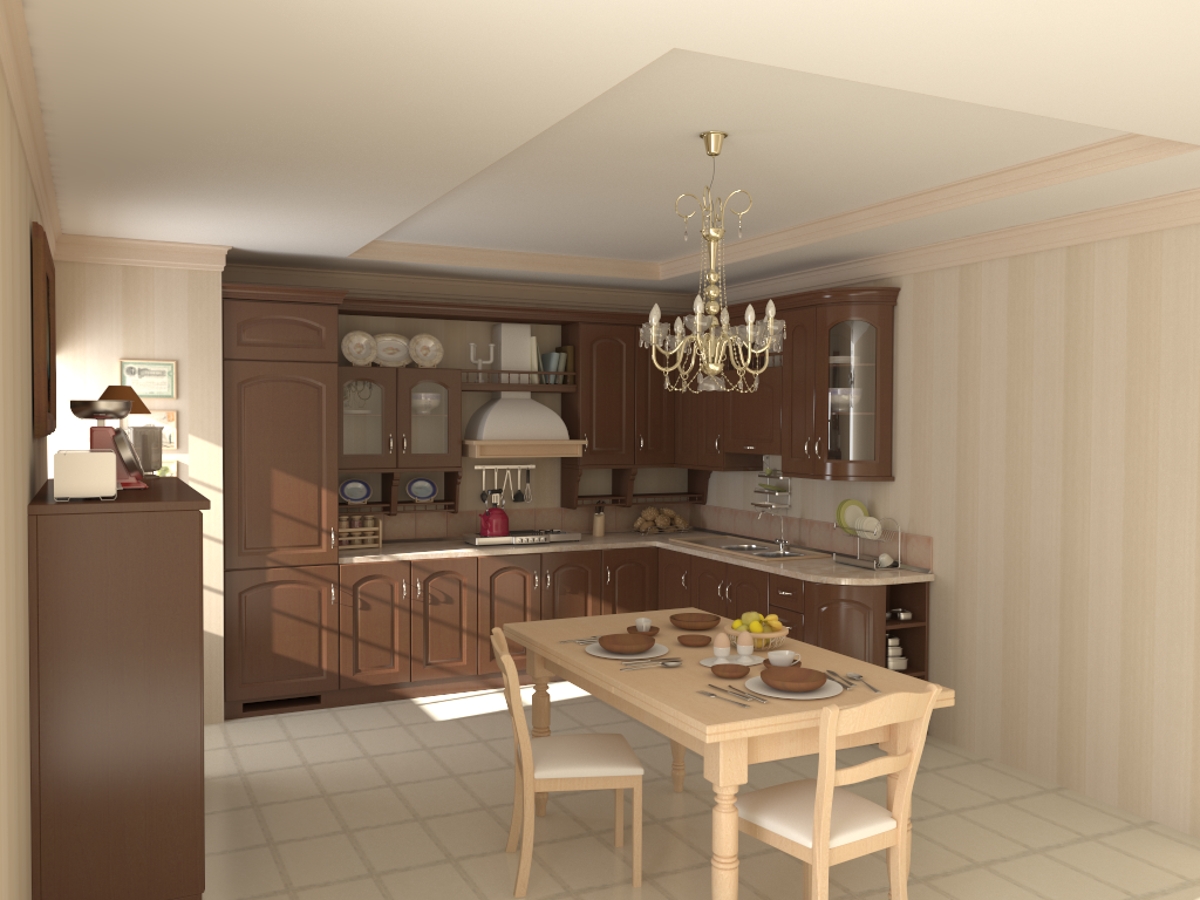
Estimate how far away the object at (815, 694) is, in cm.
322.2
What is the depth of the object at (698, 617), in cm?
416.2
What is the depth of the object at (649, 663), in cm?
354.3
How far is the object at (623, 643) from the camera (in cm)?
372.8
